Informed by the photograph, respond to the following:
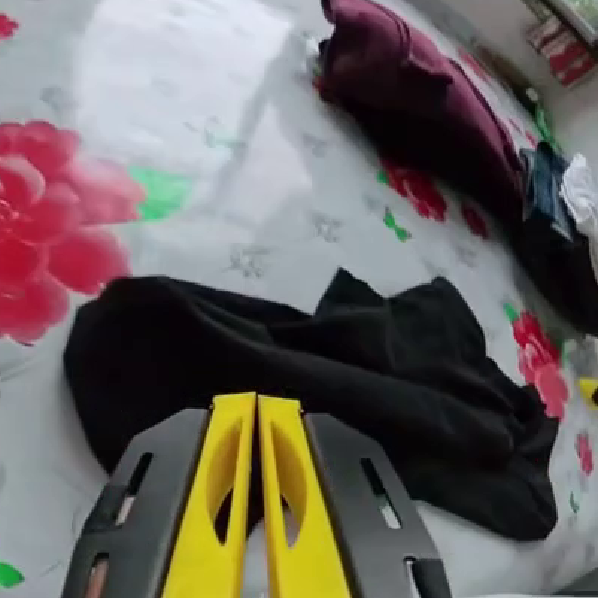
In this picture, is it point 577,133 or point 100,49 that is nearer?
point 100,49

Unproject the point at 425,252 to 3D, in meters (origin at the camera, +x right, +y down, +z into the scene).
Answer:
(0.198, -0.077, 0.654)

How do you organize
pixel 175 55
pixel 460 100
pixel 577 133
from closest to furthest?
pixel 175 55
pixel 460 100
pixel 577 133

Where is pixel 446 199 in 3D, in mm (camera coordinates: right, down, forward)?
(286, -203, 803)

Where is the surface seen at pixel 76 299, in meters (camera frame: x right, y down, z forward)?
(-0.176, -0.007, 0.310)

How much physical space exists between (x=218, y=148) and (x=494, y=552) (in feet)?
2.055

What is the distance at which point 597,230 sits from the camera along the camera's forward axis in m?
0.784

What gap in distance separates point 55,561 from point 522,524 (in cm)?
60.8

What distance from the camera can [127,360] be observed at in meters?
0.289

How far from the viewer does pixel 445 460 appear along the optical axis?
45.4cm

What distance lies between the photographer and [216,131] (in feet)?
1.651

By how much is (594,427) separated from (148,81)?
3.720 ft

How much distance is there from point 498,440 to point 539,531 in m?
0.216

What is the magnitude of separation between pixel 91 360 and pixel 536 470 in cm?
66.4

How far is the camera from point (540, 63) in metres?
2.019

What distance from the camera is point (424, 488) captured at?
16.60 inches

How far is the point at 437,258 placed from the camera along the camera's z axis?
0.672 meters

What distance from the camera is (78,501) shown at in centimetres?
23.9

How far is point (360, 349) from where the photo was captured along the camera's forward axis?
0.429 meters

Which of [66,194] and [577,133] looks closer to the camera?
[66,194]

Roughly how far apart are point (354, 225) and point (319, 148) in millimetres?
138

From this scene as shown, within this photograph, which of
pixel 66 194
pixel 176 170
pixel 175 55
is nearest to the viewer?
pixel 66 194

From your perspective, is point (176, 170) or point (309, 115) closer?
point (176, 170)
